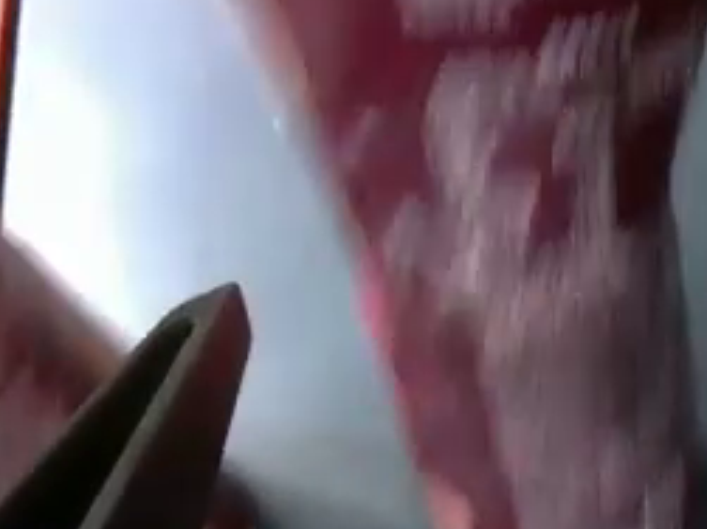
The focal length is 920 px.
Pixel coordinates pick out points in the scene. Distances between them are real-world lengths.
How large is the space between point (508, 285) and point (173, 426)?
0.171 ft

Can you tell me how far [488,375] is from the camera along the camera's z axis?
0.148 metres

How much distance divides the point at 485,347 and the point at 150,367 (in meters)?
0.054

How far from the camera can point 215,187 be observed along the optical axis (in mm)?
344

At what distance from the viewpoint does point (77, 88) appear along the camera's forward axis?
39.4 cm

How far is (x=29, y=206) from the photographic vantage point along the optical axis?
1.168 feet

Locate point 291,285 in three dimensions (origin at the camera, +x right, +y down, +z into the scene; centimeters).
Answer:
(-1.9, 0.7, 30.6)

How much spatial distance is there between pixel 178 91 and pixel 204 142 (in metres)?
0.033

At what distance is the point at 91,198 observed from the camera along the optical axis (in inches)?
13.85

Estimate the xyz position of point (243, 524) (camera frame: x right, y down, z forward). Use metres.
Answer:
(-0.028, 0.069, 0.247)

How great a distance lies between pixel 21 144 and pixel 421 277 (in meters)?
0.280

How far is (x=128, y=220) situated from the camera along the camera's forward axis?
0.341 meters

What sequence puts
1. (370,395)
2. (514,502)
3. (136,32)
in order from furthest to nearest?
1. (136,32)
2. (370,395)
3. (514,502)

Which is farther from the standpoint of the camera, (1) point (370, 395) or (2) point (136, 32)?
(2) point (136, 32)

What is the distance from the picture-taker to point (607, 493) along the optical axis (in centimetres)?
16.8

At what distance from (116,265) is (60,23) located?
0.485 ft

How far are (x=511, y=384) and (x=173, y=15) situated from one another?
12.23 inches

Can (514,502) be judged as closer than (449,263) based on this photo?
No

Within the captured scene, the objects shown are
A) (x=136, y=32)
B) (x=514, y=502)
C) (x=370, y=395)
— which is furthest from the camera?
(x=136, y=32)

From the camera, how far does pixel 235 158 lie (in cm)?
35.1

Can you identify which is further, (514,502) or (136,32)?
(136,32)

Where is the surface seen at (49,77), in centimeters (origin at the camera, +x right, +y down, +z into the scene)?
(-11.8, -7.3, 40.3)

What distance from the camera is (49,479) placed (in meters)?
0.096
